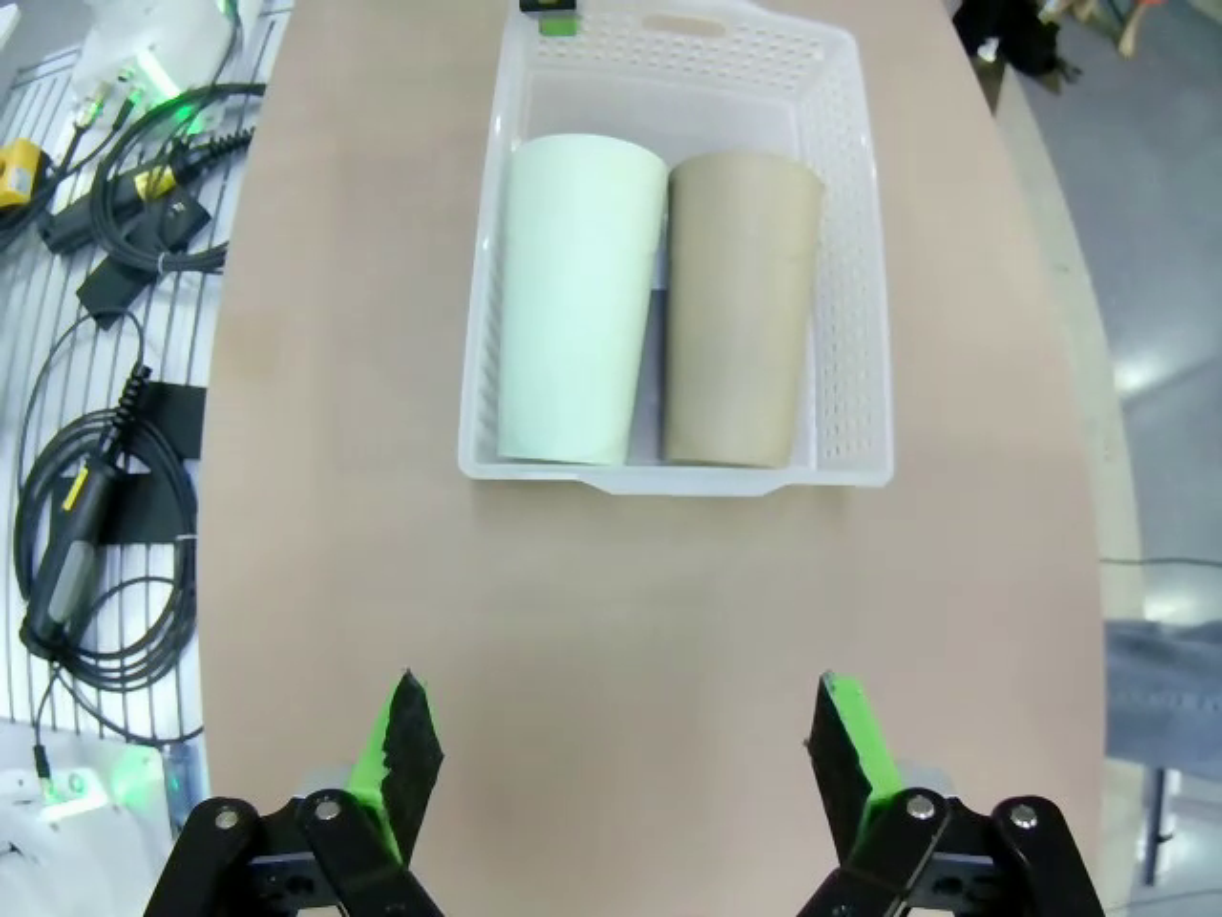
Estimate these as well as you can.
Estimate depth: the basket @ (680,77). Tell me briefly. 39.5 cm or so.
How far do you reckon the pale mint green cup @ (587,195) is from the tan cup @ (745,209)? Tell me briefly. Somewhere around 7.8 cm.
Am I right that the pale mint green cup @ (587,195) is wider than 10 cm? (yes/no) no
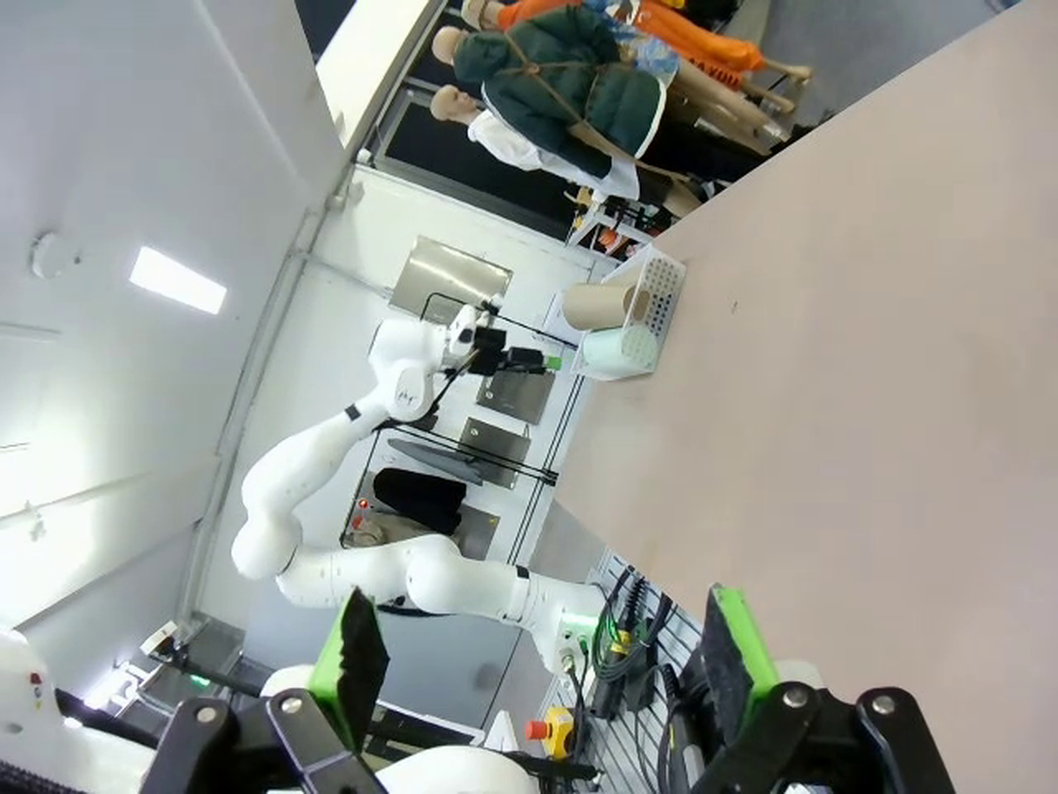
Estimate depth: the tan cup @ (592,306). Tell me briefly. 99.0 cm or so.
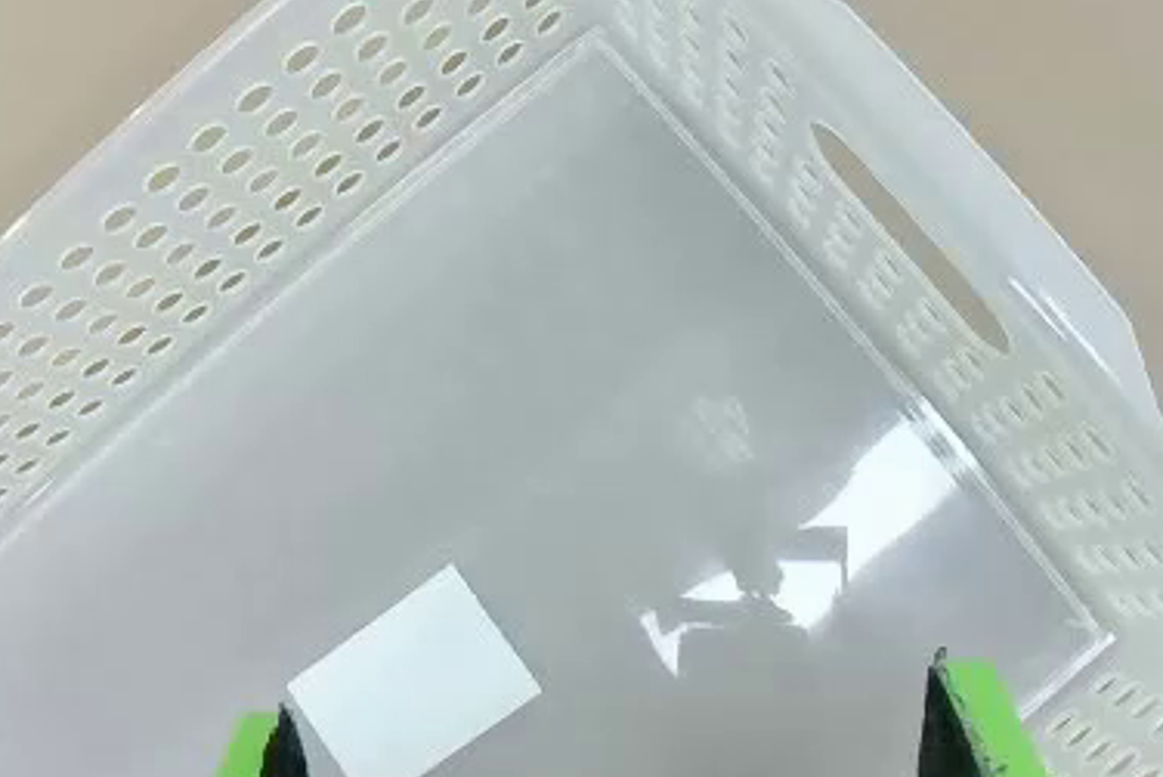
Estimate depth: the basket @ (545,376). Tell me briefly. 24.8 cm or so.
